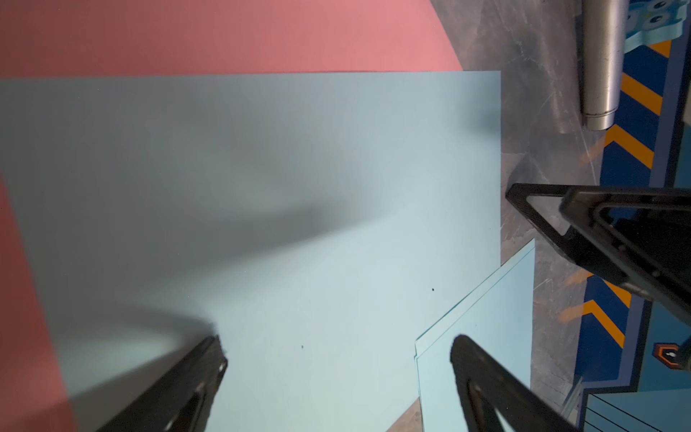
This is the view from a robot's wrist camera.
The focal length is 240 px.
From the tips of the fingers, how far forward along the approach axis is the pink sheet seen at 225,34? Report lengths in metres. 0.043 m along the approach axis.
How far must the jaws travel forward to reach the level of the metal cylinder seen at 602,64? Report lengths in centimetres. Around 25.6 cm to go.
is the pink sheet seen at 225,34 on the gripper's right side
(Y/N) N
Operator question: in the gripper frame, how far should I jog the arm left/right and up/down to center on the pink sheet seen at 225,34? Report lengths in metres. It's 0.041 m left and 0.102 m up in the gripper's frame.
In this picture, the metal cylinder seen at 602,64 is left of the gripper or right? Right, I think.
